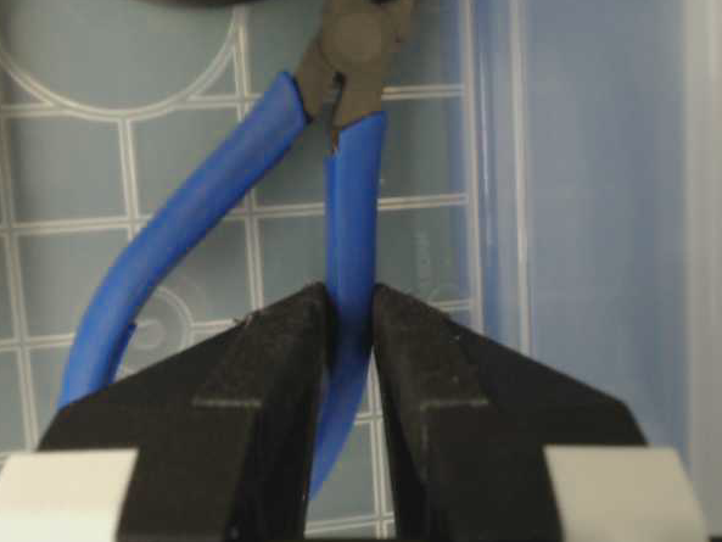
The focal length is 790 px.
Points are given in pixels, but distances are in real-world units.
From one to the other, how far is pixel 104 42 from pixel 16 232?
0.045 metres

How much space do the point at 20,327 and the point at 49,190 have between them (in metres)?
0.031

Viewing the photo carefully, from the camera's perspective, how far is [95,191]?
173 millimetres

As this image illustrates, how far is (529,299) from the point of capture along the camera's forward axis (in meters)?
0.191

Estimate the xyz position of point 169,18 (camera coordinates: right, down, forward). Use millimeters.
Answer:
(-41, -55, 172)

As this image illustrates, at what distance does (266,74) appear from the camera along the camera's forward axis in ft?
0.579

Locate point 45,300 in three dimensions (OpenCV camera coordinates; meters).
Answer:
(-0.070, 0.006, 0.174)

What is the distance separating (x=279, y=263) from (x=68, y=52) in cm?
6.4

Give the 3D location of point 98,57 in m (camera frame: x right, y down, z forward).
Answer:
(-0.057, -0.046, 0.170)

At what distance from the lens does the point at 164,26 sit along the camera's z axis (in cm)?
17.2

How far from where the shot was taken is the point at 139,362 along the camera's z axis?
7.04 inches

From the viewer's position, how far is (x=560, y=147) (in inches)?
7.43

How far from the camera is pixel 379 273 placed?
18.5 cm

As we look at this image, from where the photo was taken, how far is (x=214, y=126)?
0.176m

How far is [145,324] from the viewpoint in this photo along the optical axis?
0.583 ft

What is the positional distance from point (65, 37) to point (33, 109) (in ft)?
0.055
